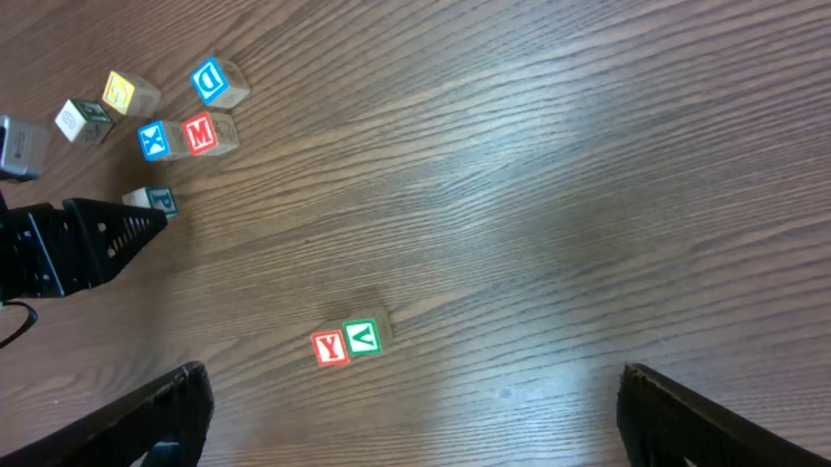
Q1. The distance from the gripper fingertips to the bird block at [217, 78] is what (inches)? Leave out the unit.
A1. 13.4

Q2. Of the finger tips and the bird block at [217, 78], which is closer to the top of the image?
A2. the bird block at [217, 78]

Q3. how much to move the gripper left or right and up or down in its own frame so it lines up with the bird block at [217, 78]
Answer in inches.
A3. 6.4 to the left, 1.7 up

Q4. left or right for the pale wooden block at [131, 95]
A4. left

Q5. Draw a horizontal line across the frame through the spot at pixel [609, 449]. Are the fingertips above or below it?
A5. above

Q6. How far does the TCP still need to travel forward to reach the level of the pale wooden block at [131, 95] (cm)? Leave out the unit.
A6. 31.8

